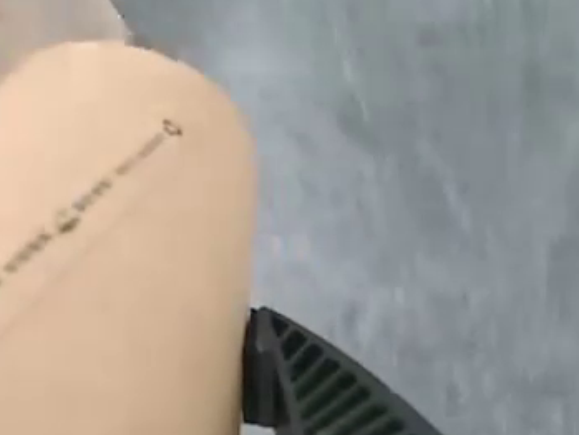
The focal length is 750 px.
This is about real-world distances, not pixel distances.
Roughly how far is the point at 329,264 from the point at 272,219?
30mm

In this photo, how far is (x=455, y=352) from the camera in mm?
303

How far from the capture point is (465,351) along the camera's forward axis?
0.30 metres

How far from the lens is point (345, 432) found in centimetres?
10.0

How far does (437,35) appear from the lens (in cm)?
30.8

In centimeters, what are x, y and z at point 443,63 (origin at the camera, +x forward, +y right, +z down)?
(30.8, 6.4, -6.4)

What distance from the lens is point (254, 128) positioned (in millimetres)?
309

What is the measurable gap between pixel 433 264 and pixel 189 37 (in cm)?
13.8

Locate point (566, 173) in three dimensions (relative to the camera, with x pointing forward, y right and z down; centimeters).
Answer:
(30.5, 11.4, -1.8)

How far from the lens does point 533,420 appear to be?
302 mm

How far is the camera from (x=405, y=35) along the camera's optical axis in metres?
0.31

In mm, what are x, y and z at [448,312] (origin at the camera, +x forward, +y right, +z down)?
(304, 65, 39)

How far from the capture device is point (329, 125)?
308 mm

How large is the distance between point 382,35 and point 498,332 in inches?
5.15

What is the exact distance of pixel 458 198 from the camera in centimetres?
30.6

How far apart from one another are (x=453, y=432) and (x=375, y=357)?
0.04 metres

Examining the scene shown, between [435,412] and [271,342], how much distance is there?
198 millimetres

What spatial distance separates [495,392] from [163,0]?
21.0cm
